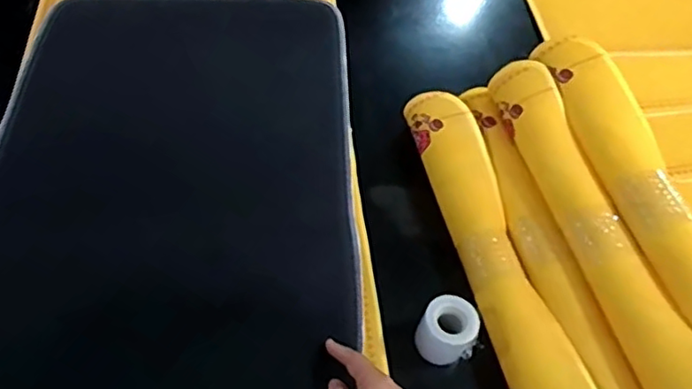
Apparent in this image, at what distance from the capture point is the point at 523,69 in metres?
0.754

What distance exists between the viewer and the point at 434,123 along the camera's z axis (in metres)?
0.777

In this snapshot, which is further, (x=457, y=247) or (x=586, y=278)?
(x=457, y=247)

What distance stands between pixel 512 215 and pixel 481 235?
52 millimetres

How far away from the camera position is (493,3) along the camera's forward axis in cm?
104.2

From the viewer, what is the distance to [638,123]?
2.233 feet

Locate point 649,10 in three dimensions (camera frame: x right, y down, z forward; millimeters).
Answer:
(516, -317, 1053)

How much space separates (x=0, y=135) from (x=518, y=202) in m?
0.696

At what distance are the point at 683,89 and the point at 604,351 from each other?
0.512 m

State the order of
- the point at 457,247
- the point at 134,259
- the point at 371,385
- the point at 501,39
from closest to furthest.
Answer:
1. the point at 371,385
2. the point at 134,259
3. the point at 457,247
4. the point at 501,39

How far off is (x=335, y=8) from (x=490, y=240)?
517mm

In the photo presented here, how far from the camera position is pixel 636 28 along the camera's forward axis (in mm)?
1028

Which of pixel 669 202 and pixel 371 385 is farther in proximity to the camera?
pixel 669 202

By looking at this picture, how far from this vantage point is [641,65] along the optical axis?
0.944m

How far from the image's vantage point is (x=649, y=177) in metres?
0.655

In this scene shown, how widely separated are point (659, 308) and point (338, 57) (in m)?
0.549

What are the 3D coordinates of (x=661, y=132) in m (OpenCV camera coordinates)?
(0.457, -0.091, 0.896)

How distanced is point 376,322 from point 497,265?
0.147 m

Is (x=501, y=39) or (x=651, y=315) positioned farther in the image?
(x=501, y=39)

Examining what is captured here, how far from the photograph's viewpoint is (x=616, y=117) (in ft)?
2.269

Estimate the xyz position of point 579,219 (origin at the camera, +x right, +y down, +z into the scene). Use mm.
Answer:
(255, 28, 665)

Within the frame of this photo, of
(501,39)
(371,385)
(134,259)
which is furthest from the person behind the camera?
(501,39)

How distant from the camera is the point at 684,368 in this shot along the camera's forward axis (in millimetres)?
556
